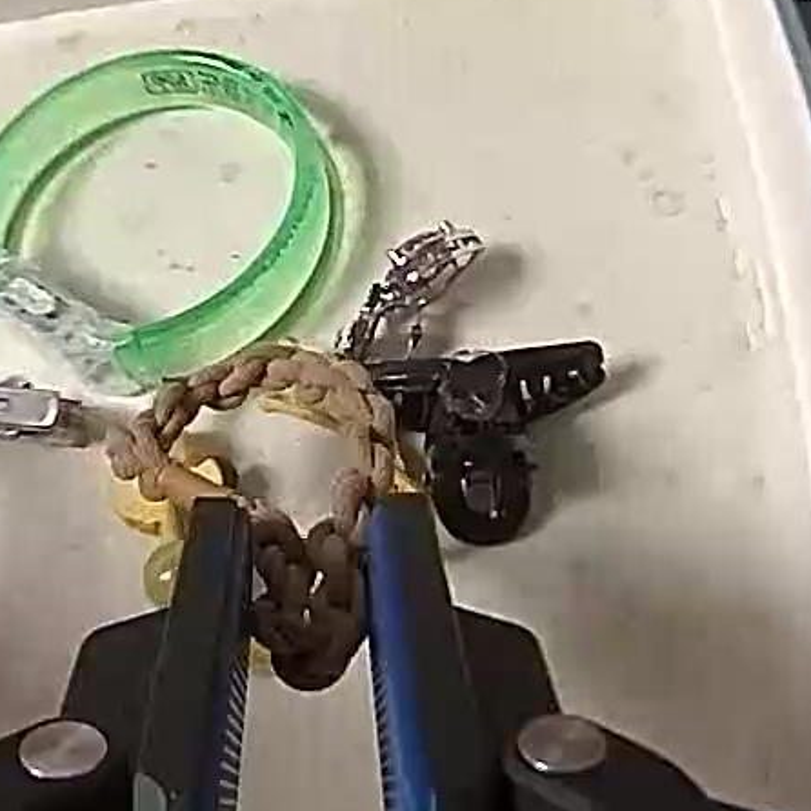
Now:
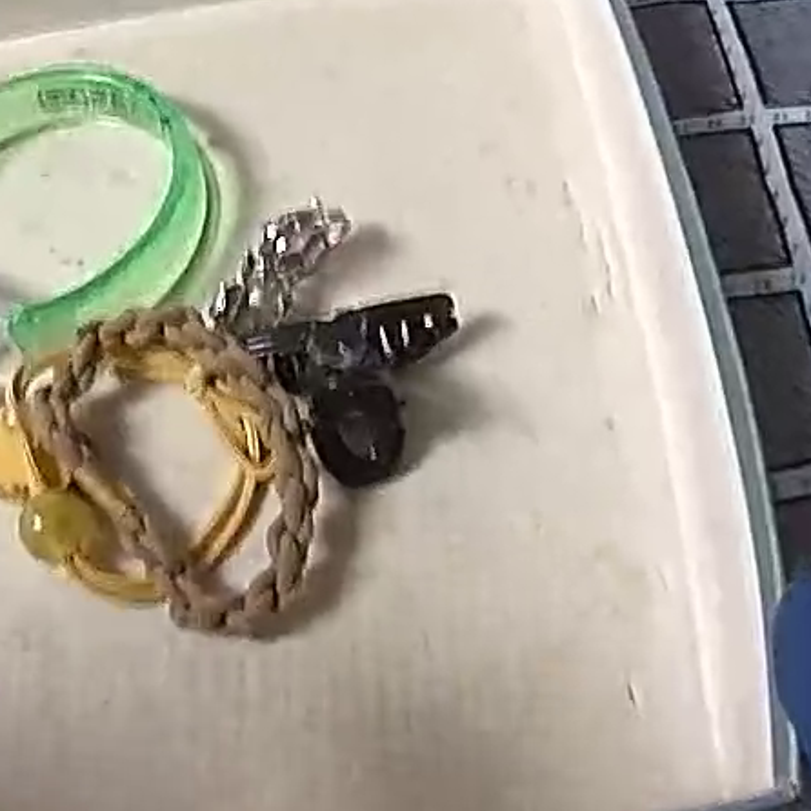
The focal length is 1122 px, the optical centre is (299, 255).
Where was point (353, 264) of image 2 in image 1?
[486, 288]
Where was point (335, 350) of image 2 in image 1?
[468, 398]
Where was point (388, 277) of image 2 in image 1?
[523, 303]
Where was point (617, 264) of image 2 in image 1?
[771, 299]
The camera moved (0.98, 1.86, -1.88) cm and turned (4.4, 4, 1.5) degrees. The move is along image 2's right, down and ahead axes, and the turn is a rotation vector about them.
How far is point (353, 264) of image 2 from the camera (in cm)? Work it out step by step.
Same point in image 1: (486, 288)
Lens distortion: small
With the camera's turn undone = (486, 288) rotated by (-4.4, -4, -1.5) degrees = (409, 370)
Shift in y = 370 - 264 = 106 px
Pixels from centre = 370 - 255 = 115 px
Depth = (focal length · move down - pixels from centre · move ahead) / shift = (1122 · 1.86 - 115 · (-1.88)) / 106 = (2086.92 - (-216.2)) / 106 = 2303.12 / 106 = 21.7 cm
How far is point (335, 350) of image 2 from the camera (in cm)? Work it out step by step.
Same point in image 1: (468, 398)
Lens distortion: small
With the camera's turn undone = (468, 398) rotated by (-4.4, -4, -1.5) degrees = (395, 482)
Shift in y = 482 - 350 = 132 px
Pixels from centre = 482 - 255 = 227 px
Depth = (focal length · move down - pixels from centre · move ahead) / shift = (1122 · 1.86 - 227 · (-1.88)) / 132 = (2086.92 - (-426.76)) / 132 = 2513.68 / 132 = 19.0 cm
